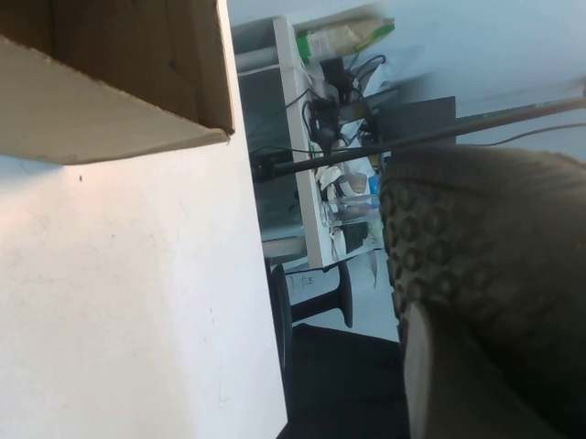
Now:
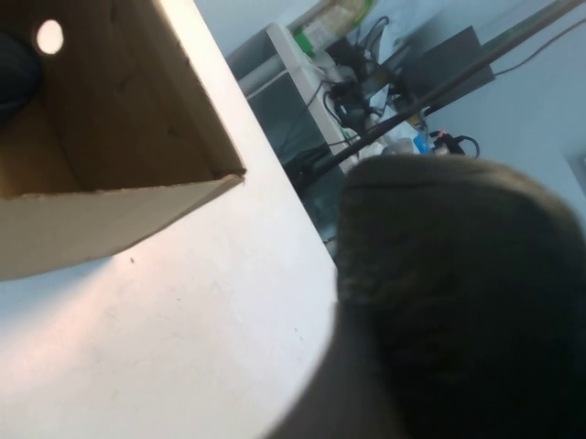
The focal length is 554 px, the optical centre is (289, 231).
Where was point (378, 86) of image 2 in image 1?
[354, 117]
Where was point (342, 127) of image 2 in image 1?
[311, 140]
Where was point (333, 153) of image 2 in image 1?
[294, 160]
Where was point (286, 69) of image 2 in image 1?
[278, 64]
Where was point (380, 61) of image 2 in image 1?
[364, 94]
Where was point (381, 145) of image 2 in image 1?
[339, 171]
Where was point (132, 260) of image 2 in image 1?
[80, 178]
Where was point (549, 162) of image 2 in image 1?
hidden
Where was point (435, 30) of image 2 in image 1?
[422, 87]
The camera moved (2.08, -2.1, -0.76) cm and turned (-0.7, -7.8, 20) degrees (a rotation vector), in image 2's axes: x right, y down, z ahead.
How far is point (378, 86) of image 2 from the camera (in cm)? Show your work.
In image 1: (354, 117)
Lens distortion: small
Corrected for the turn = (354, 117) rotated by (0.7, 7.8, -20) degrees = (385, 79)
Shift in x = 385 - 378 = 7 px, too small to triangulate
Depth ≈ 162.3 cm
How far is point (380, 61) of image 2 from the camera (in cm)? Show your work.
In image 1: (364, 94)
Lens distortion: small
Corrected for the turn = (364, 94) rotated by (0.7, 7.8, -20) degrees = (387, 53)
Shift in y = 53 - 61 = -8 px, too small to triangulate
Depth ≈ 163.2 cm
